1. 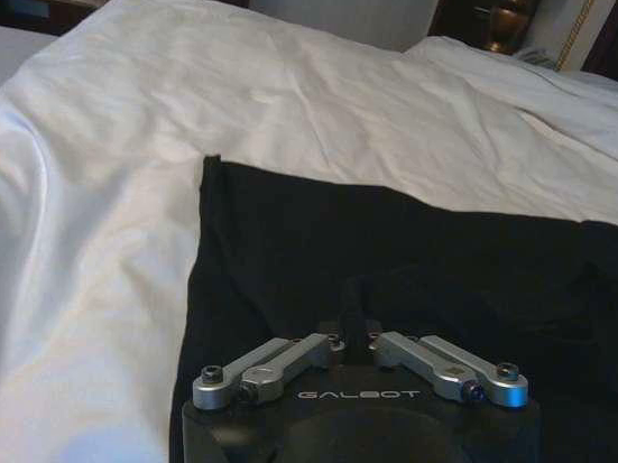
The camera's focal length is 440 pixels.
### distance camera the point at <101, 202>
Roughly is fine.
0.36 m

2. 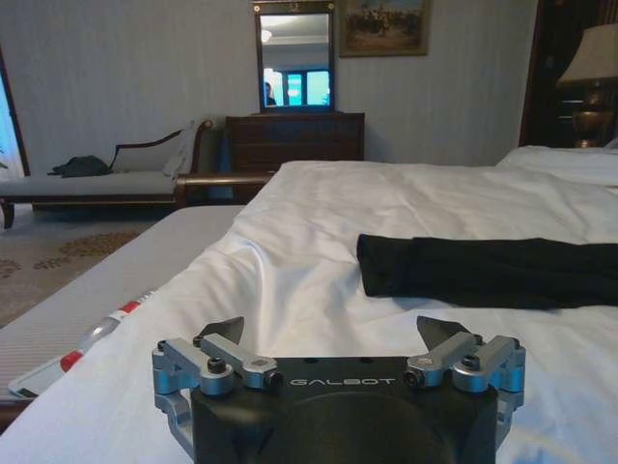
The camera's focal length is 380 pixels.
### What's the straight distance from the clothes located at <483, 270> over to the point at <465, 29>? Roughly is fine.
3.63 m

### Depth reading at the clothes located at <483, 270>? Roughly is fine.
0.48 m

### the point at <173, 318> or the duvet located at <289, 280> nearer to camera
The point at <173, 318>

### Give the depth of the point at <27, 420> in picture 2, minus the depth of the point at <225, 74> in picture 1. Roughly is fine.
-0.49 m

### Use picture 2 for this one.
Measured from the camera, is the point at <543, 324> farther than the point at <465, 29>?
No

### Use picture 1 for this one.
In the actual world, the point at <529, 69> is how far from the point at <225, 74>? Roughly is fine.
0.94 m

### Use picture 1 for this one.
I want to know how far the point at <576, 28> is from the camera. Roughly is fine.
2.24 m

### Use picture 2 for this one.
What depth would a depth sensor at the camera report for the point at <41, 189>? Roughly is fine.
3.06 m

